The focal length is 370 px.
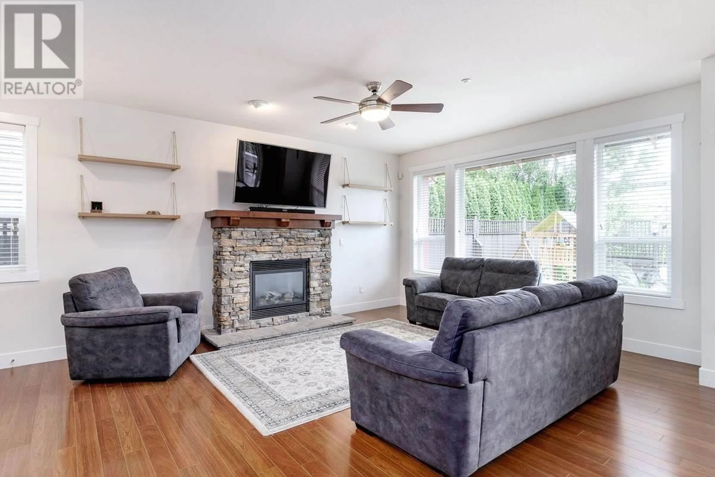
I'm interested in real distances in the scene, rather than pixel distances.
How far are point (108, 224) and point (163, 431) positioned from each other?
109 inches

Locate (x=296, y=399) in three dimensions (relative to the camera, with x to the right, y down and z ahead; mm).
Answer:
(-473, 1252, 2902)

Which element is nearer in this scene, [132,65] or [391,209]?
[132,65]

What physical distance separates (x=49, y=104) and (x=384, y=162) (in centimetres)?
470

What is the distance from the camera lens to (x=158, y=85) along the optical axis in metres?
3.68

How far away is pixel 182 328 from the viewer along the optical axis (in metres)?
3.53

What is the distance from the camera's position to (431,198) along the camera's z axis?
21.4 feet

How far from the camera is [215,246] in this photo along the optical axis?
486 cm

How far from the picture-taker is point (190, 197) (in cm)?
477

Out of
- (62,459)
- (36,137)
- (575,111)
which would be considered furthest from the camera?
(575,111)

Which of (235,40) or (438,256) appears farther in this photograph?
(438,256)

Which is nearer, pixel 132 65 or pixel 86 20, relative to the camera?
pixel 86 20

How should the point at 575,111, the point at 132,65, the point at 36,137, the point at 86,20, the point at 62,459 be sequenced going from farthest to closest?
1. the point at 575,111
2. the point at 36,137
3. the point at 132,65
4. the point at 86,20
5. the point at 62,459

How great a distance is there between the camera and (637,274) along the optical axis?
162 inches

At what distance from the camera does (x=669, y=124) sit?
151 inches

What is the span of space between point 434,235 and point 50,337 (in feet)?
17.5

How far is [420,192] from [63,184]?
16.7 ft

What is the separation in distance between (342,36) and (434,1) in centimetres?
73

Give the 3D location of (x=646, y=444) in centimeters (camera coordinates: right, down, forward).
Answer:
(177, 126, 228)

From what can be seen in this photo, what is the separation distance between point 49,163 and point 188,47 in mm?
2240

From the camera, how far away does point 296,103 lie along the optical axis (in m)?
4.19

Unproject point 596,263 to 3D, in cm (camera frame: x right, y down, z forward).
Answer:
(283, 29, 439)

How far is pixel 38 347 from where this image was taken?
12.6 ft
